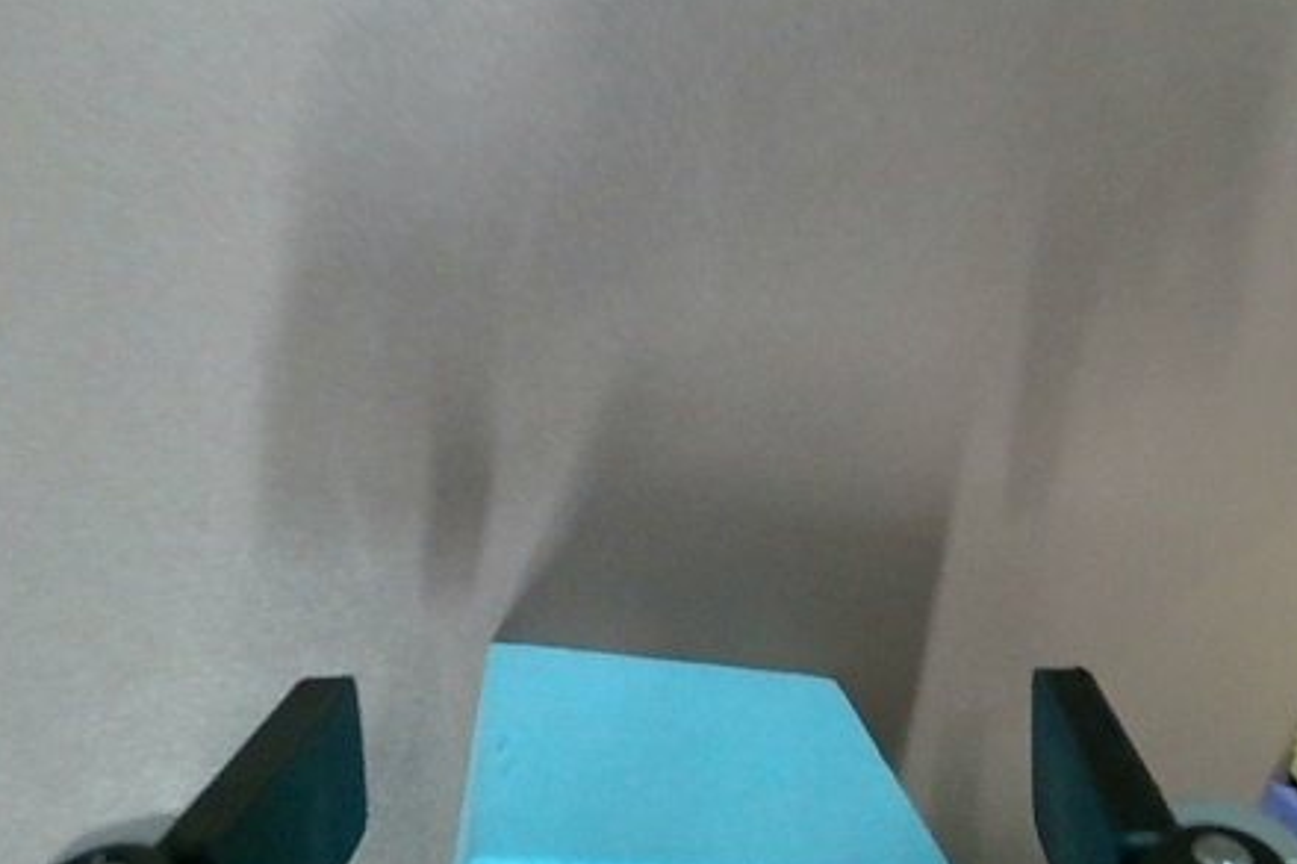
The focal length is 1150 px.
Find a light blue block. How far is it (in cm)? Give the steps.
Pixel: (685, 818)
Endpoints: (466, 806), (938, 853)
Span in the image = sqrt((938 - 466)**2 + (853 - 806)**2) = 474 px
Physical span ~ 5.8 cm
Depth = focal length * physical span / span in the image = 1150 * 5.8 / 474 = 14.1 cm
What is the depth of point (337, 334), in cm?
17.6
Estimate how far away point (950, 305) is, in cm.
19.5
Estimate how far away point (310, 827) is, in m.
0.132
